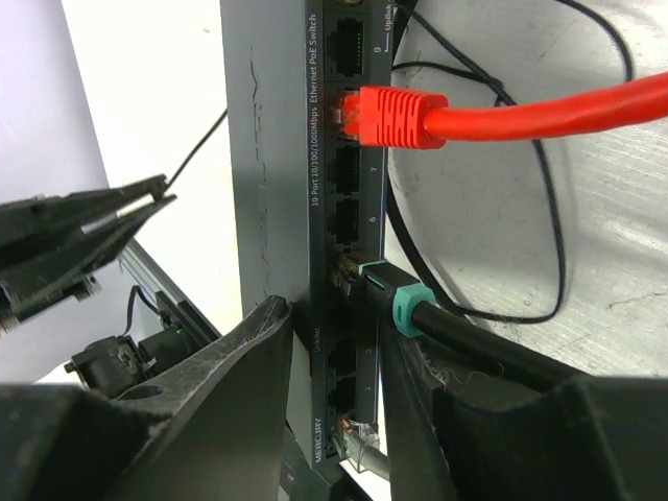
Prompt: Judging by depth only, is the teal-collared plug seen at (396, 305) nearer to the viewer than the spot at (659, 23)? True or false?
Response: true

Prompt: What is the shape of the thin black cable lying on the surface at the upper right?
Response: A curved loop

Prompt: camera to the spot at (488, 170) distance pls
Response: The depth is 0.197 m.

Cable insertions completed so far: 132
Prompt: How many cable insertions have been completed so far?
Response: 132 insertions

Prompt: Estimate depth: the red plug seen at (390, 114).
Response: The depth is 0.095 m.

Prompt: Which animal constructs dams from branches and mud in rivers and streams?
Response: The beaver

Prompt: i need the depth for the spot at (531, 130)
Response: About 0.079 m.

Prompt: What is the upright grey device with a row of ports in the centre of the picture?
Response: An Ethernet network switch

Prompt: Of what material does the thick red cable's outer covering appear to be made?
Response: It appears to be made of plastic or rubber.

